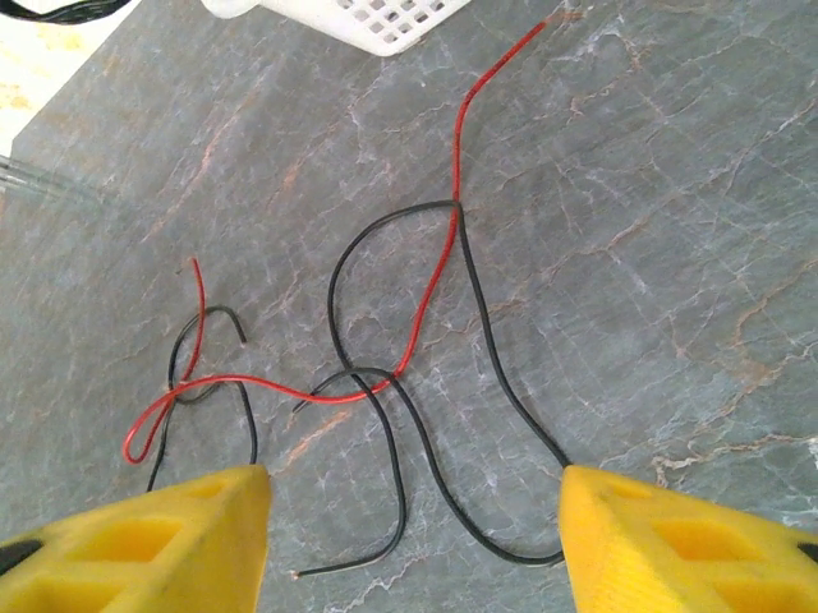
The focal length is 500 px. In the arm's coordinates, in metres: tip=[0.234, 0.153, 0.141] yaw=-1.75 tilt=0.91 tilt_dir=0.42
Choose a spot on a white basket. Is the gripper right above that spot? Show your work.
White basket: pixel (381, 26)
Spot straight below the gripper: (606, 460)
Gap right in the image ≈ -0.086 m
Gap up in the image ≈ 0.223 m
Image right, in the arm's axes = (cos(yaw), sin(yaw)) = (cos(-1.75), sin(-1.75)) = (-0.178, -0.984)
Image up, in the arm's axes = (-sin(yaw), cos(yaw)) = (0.984, -0.178)
Move = gap right * image right + gap up * image up = -0.086 * (-0.178, -0.984) + 0.223 * (0.984, -0.178) = (0.235, 0.045) m
Target = tip + move = (0.234, 0.153) + (0.235, 0.045) = (0.469, 0.198) m
Length of the move = sqrt(0.235^2 + 0.045^2) = 0.239 m
Lined up (within 0.02 m)? 0.239 >= 0.02, so no
